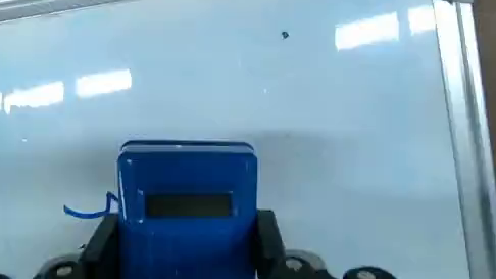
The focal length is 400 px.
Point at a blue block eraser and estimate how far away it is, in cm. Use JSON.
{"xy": [188, 192], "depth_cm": 14.1}
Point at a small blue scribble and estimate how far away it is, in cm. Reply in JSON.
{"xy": [108, 197], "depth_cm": 23.5}
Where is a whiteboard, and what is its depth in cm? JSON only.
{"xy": [312, 66], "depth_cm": 21.4}
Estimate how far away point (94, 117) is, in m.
0.238
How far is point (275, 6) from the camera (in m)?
0.218
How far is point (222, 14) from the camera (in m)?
0.224
